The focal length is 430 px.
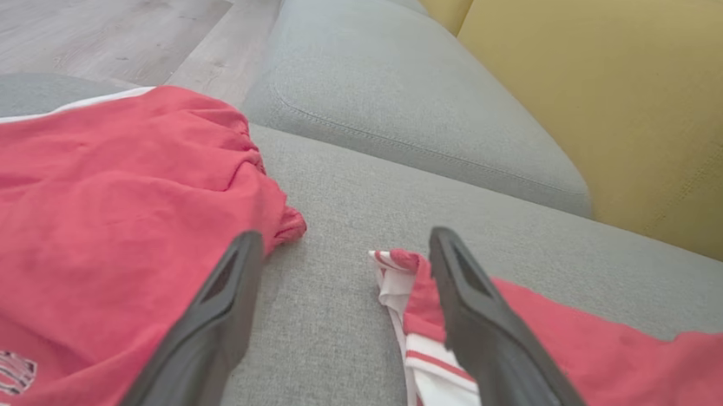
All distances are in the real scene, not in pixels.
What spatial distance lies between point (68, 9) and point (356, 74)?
4.290 ft

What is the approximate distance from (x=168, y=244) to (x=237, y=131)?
121 millimetres

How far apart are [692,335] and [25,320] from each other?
36.0 centimetres

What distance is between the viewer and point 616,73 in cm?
76.9

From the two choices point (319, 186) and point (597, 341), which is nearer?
point (597, 341)

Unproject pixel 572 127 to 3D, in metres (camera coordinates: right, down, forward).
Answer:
(0.410, -0.146, 0.839)

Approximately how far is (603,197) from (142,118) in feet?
2.344

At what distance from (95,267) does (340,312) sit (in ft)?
0.396

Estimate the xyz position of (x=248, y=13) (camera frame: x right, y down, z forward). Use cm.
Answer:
(-55.5, -93.8, 207.3)

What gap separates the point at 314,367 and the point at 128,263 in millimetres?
97

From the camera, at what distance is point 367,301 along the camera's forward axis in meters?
0.244

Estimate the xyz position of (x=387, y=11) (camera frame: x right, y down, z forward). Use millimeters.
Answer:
(72, -526, 1169)

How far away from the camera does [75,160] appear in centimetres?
22.2

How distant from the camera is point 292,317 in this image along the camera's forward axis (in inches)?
8.56

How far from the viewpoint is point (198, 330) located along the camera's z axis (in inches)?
2.90

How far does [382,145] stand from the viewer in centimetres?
57.5

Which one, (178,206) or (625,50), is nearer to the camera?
(178,206)

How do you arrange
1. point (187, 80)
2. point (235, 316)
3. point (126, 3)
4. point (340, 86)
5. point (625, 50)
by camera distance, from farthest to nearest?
point (126, 3), point (187, 80), point (625, 50), point (340, 86), point (235, 316)

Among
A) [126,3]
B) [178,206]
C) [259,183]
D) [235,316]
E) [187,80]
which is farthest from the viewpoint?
[126,3]

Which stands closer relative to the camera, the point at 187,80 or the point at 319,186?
the point at 319,186

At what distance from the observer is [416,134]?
594mm

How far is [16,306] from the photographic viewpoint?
0.487 feet

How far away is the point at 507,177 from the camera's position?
0.623 m
